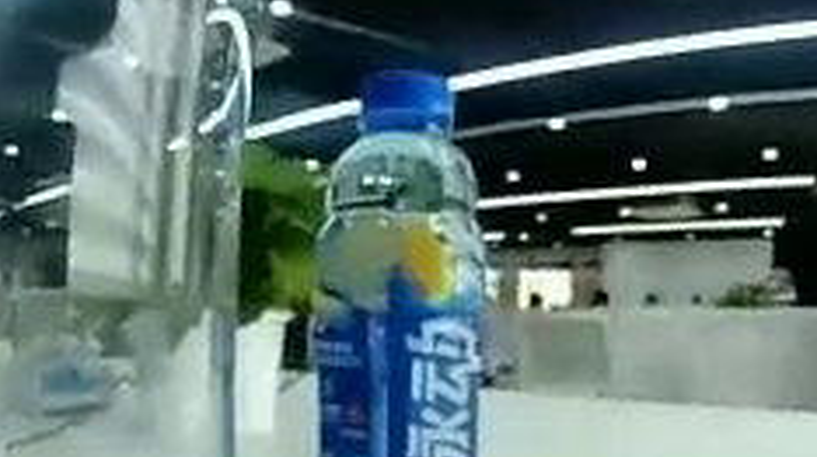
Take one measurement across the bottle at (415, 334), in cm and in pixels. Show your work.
Actual size ≈ 6.5 cm
Endpoints: (312, 333), (479, 336)
Size in the image = √((479 - 312)² + (336 - 333)²) = 167 px
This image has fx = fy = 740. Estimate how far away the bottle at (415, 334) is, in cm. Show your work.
Distance = focal length · actual size / size in the image = 740 · 6.5 / 167 = 28.8 cm
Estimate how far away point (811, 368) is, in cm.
107.6
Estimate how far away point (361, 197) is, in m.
0.282
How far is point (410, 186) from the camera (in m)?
0.278
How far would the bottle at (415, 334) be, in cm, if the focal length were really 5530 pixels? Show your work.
Distance = focal length · actual size / size in the image = 5530 · 6.5 / 167 = 215.2 cm
